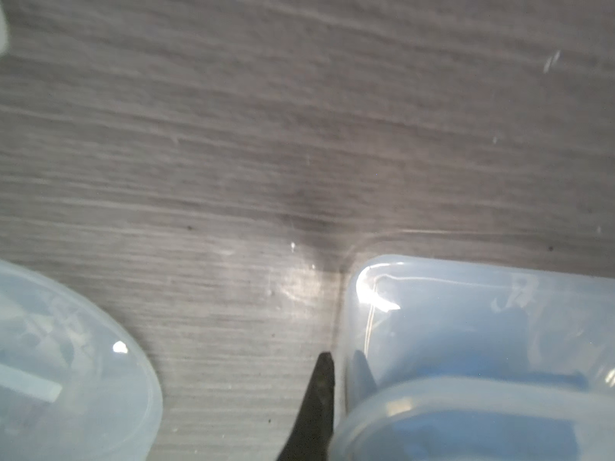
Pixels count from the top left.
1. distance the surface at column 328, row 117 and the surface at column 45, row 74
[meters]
About 0.085 meters.
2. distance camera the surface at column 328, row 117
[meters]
The depth is 0.086 meters.
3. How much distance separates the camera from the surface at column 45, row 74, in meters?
Depth: 0.084 meters.
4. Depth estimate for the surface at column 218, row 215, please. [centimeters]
Roughly 10.2 centimeters.
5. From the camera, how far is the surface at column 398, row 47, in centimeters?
It's 7.6 centimeters away.
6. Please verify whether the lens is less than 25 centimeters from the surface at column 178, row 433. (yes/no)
yes
